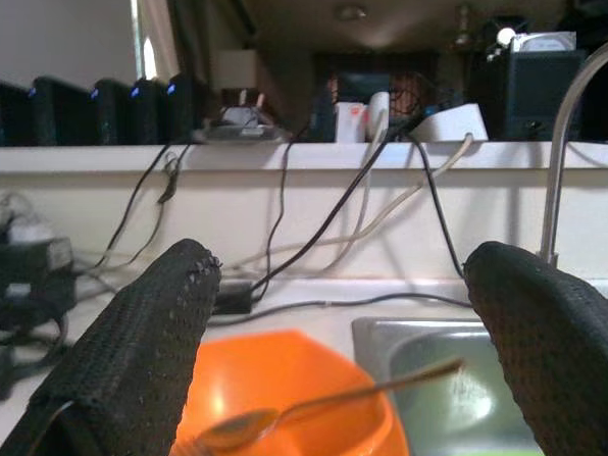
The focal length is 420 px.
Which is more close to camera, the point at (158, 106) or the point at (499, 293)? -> It's the point at (499, 293).
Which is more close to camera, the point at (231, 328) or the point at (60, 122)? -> It's the point at (231, 328).
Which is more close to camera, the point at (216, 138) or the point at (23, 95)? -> It's the point at (216, 138).
